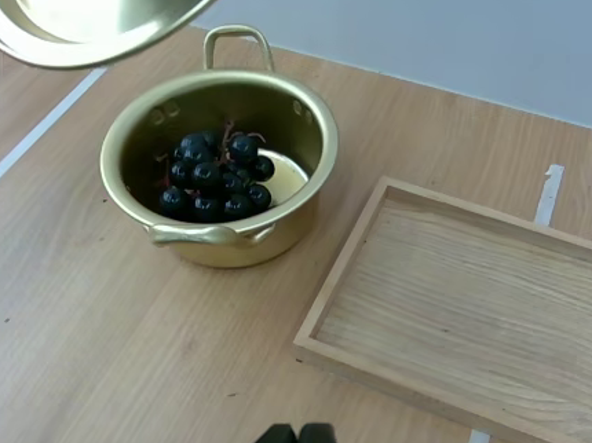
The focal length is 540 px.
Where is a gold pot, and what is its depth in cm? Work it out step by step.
Location: (263, 102)
Endpoints: (158, 85), (299, 239)
Apparent span = sqrt((299 - 158)^2 + (239 - 85)^2) = 209 px
Real span: about 16.2 cm
Distance from the camera = focal length * real span / apparent span = 540 * 16.2 / 209 = 41.9 cm
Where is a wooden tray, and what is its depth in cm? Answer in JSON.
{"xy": [556, 343], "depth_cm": 36.7}
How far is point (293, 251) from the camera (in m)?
0.417
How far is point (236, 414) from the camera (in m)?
0.350
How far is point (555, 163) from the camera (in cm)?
46.5
